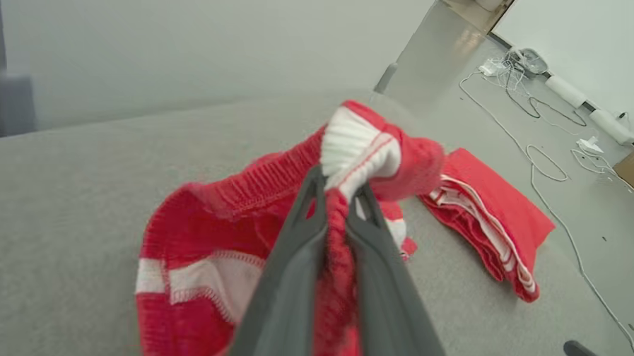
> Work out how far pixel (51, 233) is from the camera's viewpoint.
Pixel (51, 233) sits 0.21 m from the camera.
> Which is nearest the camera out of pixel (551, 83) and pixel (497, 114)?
Between pixel (551, 83) and pixel (497, 114), the one more in the foreground is pixel (497, 114).
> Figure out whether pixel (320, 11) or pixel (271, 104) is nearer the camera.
Of pixel (271, 104) and pixel (320, 11), nearest the camera position is pixel (271, 104).
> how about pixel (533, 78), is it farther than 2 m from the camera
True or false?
true
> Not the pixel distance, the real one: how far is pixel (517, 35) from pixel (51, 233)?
The direct distance between pixel (517, 35) and pixel (51, 233) works out to 4.17 m.
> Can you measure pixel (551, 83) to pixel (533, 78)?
Between pixel (551, 83) and pixel (533, 78), the distance is 0.19 m.
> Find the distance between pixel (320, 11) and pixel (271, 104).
The 3D distance between pixel (320, 11) and pixel (271, 104) comes to 0.40 m.
